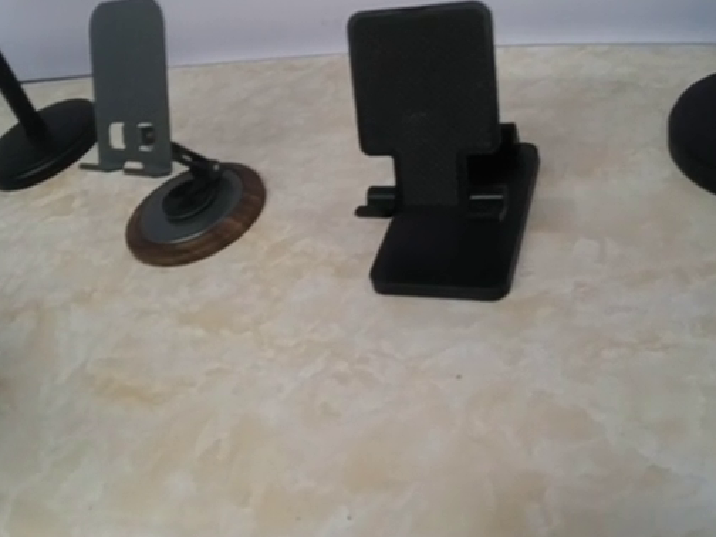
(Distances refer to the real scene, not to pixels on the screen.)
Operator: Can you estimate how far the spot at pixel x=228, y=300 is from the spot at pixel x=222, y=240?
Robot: 4.8 centimetres
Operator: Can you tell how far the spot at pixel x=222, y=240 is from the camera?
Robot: 42.1 centimetres
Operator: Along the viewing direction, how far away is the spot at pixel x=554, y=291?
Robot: 33.0 centimetres
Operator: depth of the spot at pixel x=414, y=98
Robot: 32.2 centimetres
